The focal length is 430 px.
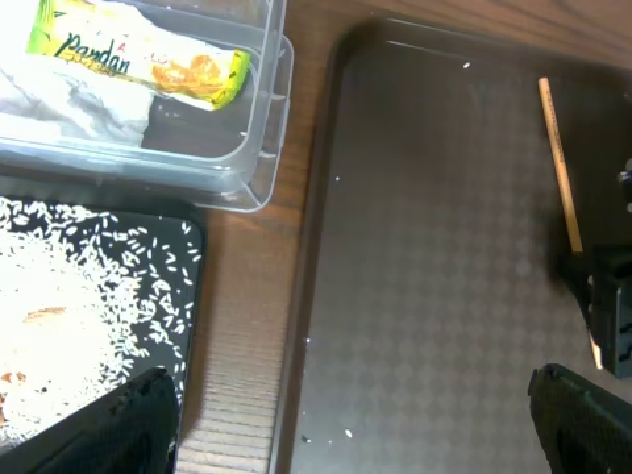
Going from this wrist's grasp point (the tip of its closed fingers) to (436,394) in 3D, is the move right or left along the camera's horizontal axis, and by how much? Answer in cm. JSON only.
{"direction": "right", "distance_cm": 8.2}

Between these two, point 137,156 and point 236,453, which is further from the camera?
point 236,453

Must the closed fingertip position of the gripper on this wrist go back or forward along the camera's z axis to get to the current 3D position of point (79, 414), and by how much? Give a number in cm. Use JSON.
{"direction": "back", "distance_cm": 1.9}

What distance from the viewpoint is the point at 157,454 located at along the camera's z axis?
0.092 m

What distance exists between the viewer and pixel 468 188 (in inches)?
13.02

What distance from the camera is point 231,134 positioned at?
0.318m

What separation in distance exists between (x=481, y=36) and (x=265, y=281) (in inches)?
10.21

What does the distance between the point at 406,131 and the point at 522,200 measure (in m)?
0.110

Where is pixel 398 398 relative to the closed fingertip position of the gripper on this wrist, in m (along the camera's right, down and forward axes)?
(0.053, 0.084, 0.212)

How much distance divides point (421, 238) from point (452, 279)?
3.9 cm

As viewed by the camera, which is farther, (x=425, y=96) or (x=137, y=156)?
(x=425, y=96)

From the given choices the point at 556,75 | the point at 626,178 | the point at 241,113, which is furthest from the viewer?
the point at 556,75

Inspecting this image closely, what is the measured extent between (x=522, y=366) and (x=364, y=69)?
10.34 inches

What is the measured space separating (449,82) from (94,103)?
0.262 meters

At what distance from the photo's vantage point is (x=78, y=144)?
0.258 metres

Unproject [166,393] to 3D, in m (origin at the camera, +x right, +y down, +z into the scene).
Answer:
(-0.033, 0.035, 0.098)

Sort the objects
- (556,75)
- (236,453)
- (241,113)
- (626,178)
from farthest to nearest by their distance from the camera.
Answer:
(556,75) → (241,113) → (236,453) → (626,178)

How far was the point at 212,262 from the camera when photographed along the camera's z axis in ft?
1.021

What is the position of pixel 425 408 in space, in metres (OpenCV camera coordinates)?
(0.081, 0.126, 0.308)

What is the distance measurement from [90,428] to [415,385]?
273mm

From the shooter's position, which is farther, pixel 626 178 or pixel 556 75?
pixel 556 75

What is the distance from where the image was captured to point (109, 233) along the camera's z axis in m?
0.306

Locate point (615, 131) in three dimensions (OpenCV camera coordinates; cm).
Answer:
(25.8, -9.2, 34.7)

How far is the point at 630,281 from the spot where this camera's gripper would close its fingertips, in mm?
216

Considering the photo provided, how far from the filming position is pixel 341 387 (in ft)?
1.002

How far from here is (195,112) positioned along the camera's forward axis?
317 millimetres

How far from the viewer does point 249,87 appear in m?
0.319
